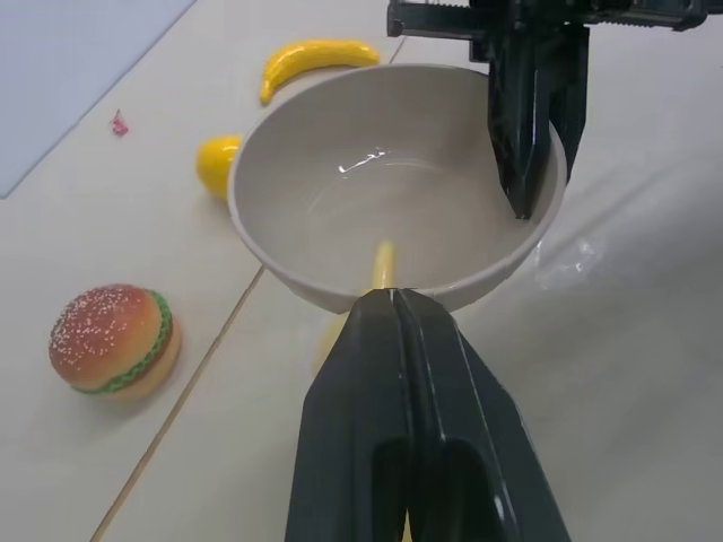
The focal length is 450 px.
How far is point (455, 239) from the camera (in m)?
0.18
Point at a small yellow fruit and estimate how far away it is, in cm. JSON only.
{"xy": [215, 158], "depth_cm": 37.5}
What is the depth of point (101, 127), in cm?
55.8
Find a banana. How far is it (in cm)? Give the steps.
Pixel: (299, 57)
Endpoints: (263, 79), (365, 42)
Apparent span = sqrt((365 - 263)^2 + (79 - 42)^2) = 109 px
Actual span: about 12.5 cm
Depth = focal length * actual span / apparent span = 450 * 12.5 / 109 = 51.6 cm
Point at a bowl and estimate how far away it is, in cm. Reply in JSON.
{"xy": [377, 155], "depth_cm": 21.1}
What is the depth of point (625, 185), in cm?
37.0
